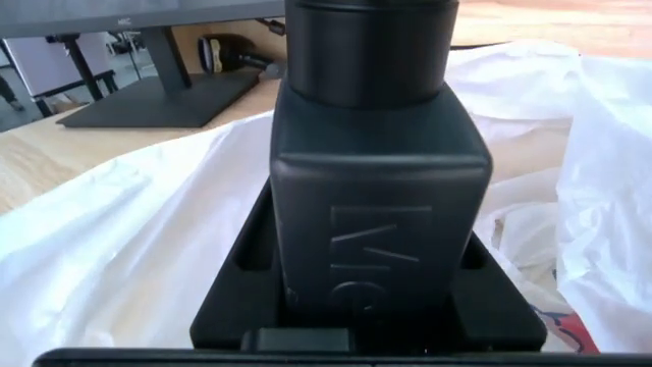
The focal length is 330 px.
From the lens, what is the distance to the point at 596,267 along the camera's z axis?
0.14m

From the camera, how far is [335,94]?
0.202ft

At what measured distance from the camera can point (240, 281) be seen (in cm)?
7.6

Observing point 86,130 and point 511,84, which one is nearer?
point 511,84

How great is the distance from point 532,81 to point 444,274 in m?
0.16

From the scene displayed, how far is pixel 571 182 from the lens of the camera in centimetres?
15.4

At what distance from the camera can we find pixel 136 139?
1.279 feet

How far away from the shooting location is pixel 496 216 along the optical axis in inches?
7.62

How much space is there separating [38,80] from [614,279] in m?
1.14

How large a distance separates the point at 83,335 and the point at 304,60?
115 mm

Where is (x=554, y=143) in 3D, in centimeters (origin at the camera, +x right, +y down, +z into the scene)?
(11.9, -2.2, 17.5)

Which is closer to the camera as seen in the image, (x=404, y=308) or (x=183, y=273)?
(x=404, y=308)

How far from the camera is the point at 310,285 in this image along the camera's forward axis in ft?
0.23

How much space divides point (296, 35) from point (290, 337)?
56 millimetres

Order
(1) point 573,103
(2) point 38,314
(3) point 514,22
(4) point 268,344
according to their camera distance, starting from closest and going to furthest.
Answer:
(4) point 268,344
(2) point 38,314
(1) point 573,103
(3) point 514,22

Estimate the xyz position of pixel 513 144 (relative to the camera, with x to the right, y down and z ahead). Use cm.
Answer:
(10.7, -2.3, 19.2)

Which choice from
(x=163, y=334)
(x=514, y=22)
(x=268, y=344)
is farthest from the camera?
(x=514, y=22)

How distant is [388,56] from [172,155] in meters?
0.10

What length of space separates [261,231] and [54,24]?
1.772 feet

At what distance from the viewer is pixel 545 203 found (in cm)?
16.9

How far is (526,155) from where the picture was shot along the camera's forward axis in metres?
0.19

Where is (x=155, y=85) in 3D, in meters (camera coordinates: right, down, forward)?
(-0.270, -0.156, 0.521)

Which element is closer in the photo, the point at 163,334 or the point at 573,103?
the point at 163,334
